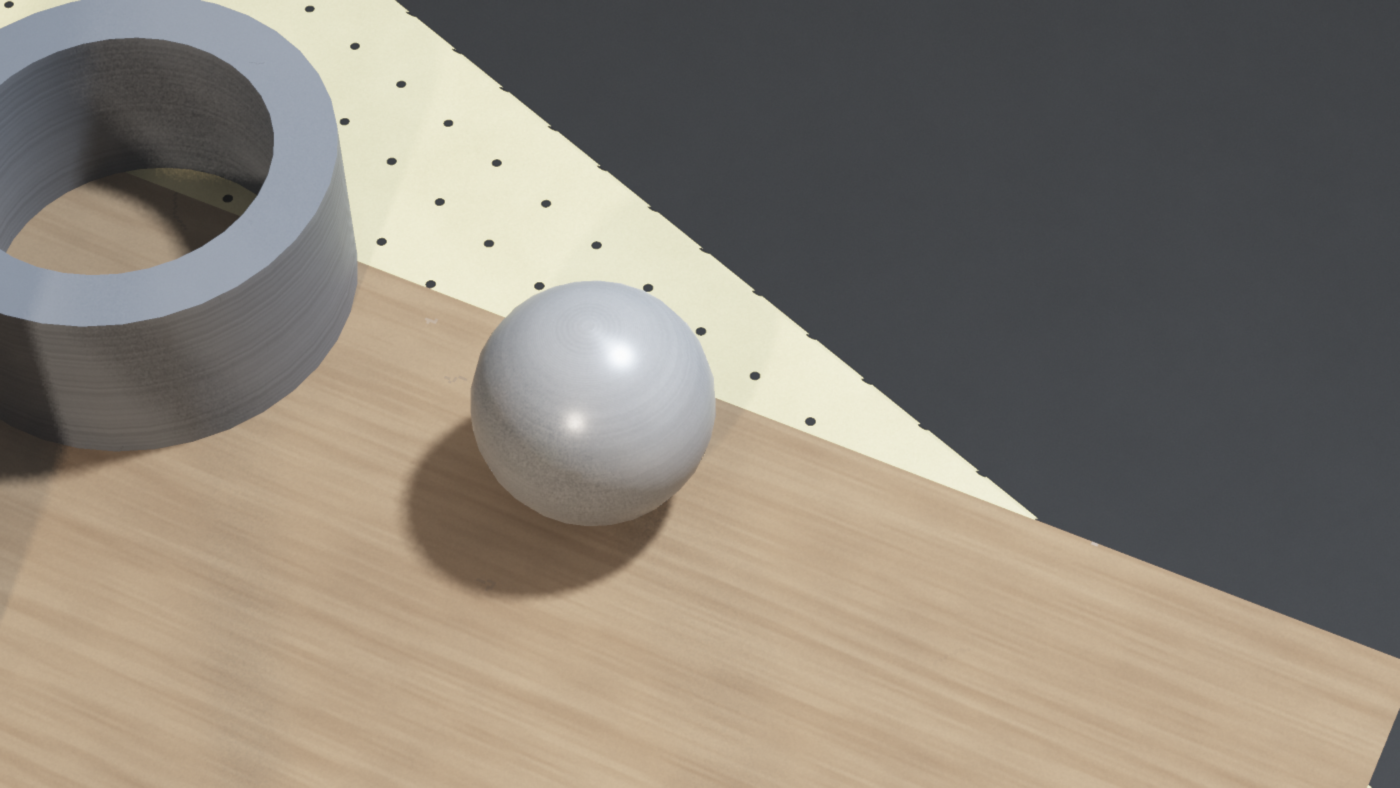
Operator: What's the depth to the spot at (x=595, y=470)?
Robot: 676 millimetres.
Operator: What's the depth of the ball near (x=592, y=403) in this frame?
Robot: 672 millimetres.
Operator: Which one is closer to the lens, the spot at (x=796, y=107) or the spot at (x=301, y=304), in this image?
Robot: The spot at (x=301, y=304).
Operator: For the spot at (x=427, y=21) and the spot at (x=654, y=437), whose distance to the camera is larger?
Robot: The spot at (x=427, y=21).
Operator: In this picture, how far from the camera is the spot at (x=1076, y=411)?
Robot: 1860 millimetres.
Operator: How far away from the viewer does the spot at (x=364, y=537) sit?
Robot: 713 millimetres.
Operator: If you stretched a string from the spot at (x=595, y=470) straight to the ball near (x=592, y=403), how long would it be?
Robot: 16 millimetres.
